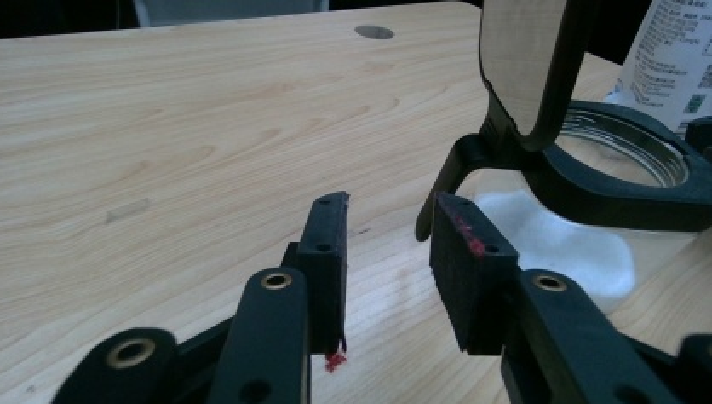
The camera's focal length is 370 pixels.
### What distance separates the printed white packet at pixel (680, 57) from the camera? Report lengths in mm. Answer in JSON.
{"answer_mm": 236}

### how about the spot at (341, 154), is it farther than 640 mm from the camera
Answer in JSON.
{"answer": false}

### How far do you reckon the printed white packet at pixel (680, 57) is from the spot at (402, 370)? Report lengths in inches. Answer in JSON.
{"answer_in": 10}

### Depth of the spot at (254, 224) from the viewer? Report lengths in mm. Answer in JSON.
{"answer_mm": 206}

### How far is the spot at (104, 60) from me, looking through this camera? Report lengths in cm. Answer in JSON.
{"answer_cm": 33}

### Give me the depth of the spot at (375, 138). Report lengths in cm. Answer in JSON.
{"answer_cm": 28}

